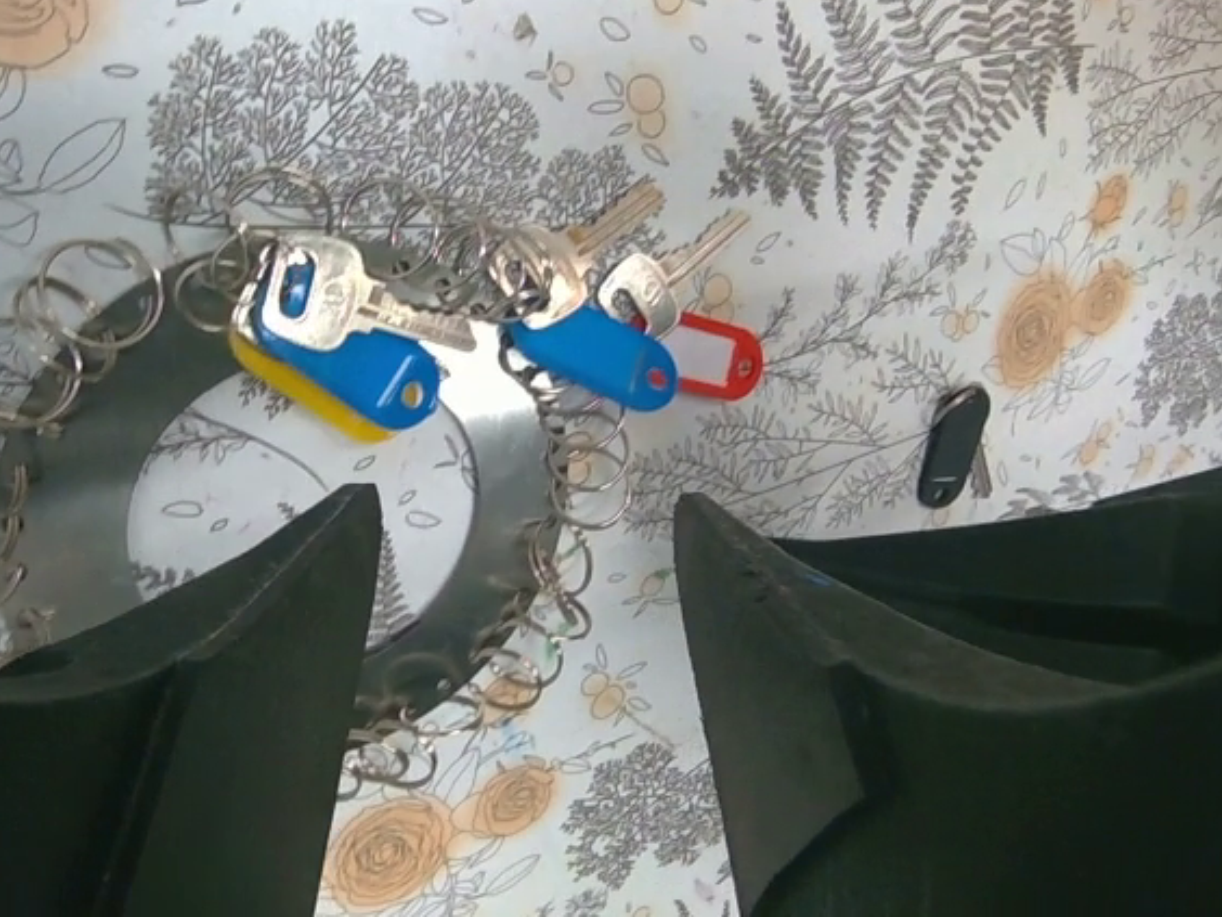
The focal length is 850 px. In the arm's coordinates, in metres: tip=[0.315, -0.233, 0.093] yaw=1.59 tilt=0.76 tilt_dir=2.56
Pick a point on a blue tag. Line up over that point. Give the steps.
Blue tag: pixel (603, 354)
Where the gripper would land: (404, 418)
Offset right in the image ≈ 0.053 m
Offset up in the image ≈ 0.011 m
Image right, in the arm's axes = (cos(yaw), sin(yaw)) = (cos(1.59), sin(1.59)) = (-0.019, 1.000)
Image up, in the arm's axes = (-sin(yaw), cos(yaw)) = (-1.000, -0.019)
Move = offset right × image right + offset up × image up = 0.053 × (-0.019, 1.000) + 0.011 × (-1.000, -0.019) = (-0.012, 0.053) m
New position = tip + move = (0.315, -0.233) + (-0.012, 0.053) = (0.303, -0.180) m
Distance to move = √((-0.012)² + 0.053²) = 0.054 m
Already lined up (within 0.02 m)? 0.054 ≥ 0.02, so no
